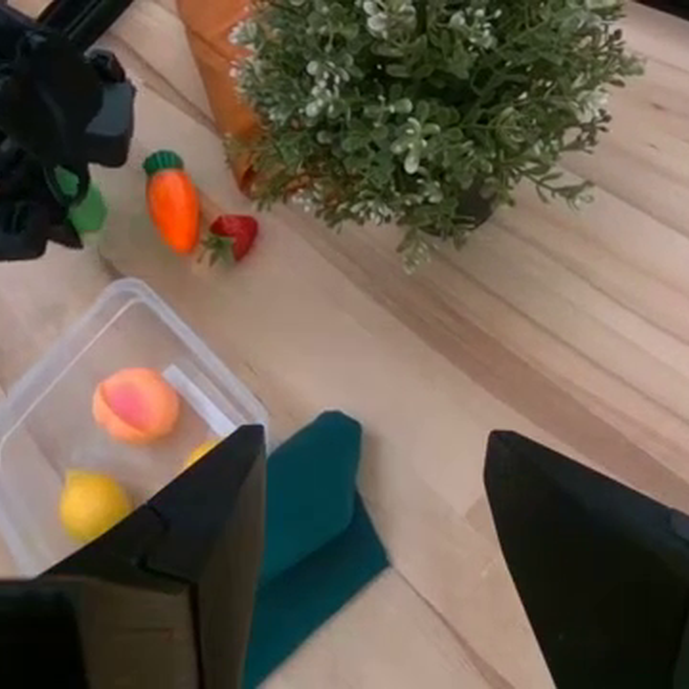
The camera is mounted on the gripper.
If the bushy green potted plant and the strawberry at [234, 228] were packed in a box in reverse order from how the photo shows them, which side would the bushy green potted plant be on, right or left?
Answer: Left
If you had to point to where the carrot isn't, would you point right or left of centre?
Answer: Right
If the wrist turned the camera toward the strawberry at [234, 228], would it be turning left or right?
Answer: Left
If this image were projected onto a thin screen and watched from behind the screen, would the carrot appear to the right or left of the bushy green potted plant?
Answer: Right
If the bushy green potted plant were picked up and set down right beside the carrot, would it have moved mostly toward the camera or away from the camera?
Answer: Away from the camera
